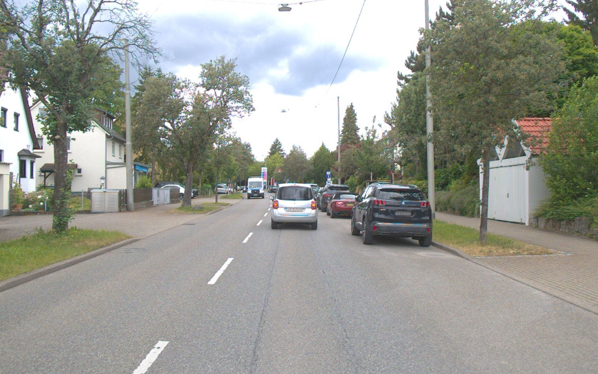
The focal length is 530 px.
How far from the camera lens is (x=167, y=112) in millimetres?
35030

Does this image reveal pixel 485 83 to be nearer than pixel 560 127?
Yes

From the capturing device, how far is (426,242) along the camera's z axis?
14.4 m

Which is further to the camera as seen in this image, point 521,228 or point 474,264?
point 521,228

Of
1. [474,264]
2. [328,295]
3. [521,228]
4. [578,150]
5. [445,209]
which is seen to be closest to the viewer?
[328,295]

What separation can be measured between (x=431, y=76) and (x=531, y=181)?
6410mm

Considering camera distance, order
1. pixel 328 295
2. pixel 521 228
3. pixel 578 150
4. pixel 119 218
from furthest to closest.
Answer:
pixel 119 218 → pixel 521 228 → pixel 578 150 → pixel 328 295

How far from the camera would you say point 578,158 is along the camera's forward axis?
16.5m

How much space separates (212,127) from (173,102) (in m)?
2.59

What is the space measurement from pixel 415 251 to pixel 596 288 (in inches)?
200

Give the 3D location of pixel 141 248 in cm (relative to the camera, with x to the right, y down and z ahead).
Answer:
(-409, 151, 1382)

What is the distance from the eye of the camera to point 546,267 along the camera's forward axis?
10430 mm

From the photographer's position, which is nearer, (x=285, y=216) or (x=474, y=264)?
(x=474, y=264)

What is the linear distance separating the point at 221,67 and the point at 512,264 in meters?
25.4

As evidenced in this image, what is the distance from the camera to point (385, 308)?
688cm

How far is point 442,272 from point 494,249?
3.80m

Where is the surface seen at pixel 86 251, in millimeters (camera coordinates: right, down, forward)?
(-4945, 1423, 12389)

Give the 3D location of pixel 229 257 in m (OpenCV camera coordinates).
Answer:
(-1.51, 1.45, 11.55)

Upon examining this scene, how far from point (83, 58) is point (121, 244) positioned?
566 centimetres

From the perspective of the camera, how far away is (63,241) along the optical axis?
13.4 m

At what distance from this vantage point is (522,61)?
12.0 m

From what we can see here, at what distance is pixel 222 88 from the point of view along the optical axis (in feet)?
102

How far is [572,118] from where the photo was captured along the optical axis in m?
16.9
